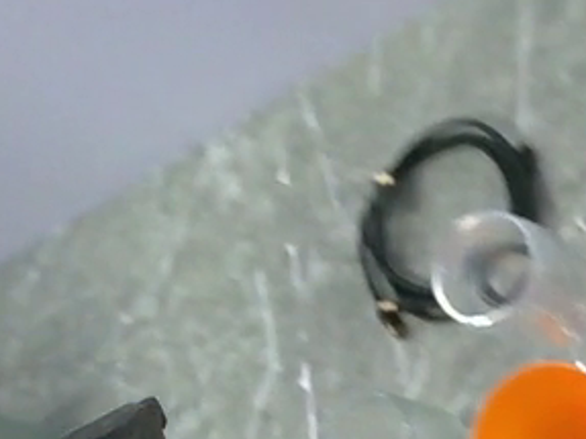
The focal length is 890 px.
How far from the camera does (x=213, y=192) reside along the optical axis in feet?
2.905

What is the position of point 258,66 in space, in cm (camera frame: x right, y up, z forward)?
(-2.7, 13.7, 84.2)

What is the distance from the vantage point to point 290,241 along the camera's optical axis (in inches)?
31.21

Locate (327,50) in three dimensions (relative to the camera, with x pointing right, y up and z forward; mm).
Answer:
(35, 151, 825)

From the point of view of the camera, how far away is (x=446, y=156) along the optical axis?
0.708 meters

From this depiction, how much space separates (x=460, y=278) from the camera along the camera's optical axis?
0.443 meters

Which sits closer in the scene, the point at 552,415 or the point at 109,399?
the point at 552,415

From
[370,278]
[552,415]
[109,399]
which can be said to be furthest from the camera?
[109,399]

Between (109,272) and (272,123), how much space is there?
0.242 meters

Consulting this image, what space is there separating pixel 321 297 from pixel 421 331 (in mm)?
111

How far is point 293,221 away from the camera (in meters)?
0.800

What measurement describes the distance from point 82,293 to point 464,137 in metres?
0.474

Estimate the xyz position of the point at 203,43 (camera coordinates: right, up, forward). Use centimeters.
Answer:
(-7.3, 15.0, 81.3)

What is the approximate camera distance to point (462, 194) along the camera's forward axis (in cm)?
68.3

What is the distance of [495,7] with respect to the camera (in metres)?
0.724

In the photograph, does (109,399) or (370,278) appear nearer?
(370,278)

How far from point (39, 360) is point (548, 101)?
0.612 metres

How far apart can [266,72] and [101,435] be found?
0.739 m

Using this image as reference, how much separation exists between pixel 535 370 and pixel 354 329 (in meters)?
0.307

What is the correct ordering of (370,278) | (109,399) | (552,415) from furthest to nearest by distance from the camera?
(109,399) > (370,278) > (552,415)

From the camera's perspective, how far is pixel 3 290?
108.1 centimetres

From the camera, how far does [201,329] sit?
2.738 feet
